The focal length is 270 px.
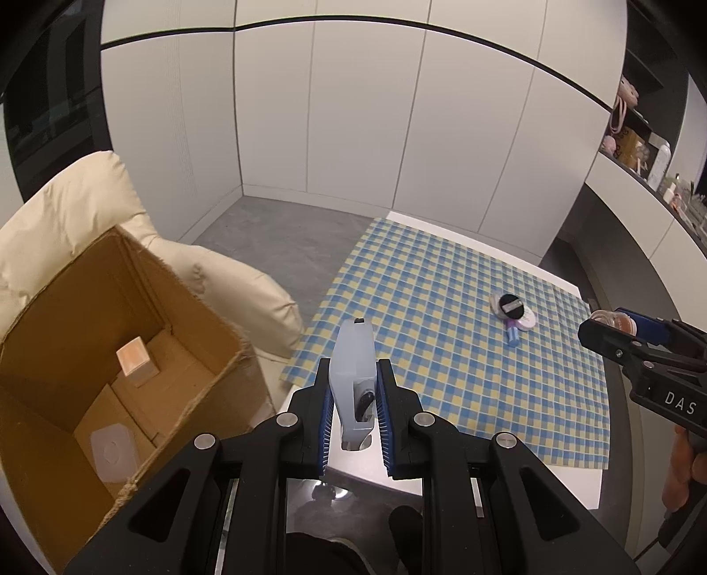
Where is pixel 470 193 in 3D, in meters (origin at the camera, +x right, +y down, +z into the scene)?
(0.570, -0.505, 1.143)

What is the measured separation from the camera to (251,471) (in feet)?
0.17

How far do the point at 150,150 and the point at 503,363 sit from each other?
1252 millimetres

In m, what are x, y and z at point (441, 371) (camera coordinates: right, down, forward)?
(0.126, 0.102, 0.358)

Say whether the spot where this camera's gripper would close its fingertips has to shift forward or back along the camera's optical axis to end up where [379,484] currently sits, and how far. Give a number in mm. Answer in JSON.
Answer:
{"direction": "forward", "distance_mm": 125}

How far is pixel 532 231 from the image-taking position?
116.7cm

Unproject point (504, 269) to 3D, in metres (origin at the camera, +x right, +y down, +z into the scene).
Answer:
(0.335, -0.063, 0.527)

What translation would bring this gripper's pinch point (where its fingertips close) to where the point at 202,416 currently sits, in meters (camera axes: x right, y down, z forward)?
(-0.097, 0.042, 0.014)

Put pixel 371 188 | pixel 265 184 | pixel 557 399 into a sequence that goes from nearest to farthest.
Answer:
pixel 557 399 < pixel 371 188 < pixel 265 184

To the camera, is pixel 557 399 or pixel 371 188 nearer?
pixel 557 399

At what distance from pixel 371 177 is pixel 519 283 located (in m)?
0.96

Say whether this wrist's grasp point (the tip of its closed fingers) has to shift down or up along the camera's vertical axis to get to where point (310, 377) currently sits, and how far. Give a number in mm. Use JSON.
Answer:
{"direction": "down", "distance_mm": 65}

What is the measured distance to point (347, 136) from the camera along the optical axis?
110.3 cm

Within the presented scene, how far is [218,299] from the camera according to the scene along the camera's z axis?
1.197ft

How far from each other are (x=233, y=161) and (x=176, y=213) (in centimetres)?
48.4

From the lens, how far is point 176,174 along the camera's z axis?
0.90 meters

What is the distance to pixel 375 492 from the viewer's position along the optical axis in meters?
0.60

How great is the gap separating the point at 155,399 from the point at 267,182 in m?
1.36

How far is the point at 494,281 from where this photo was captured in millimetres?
496

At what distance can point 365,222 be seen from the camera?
136.9 cm

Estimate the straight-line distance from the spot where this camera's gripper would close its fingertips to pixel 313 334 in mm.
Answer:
257

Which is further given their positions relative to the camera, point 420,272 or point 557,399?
point 420,272

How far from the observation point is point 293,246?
120.0 centimetres

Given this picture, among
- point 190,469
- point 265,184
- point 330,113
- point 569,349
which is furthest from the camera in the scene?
point 265,184

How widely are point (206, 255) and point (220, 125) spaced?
1131mm

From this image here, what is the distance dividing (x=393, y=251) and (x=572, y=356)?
1.381ft

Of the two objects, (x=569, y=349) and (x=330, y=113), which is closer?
(x=569, y=349)
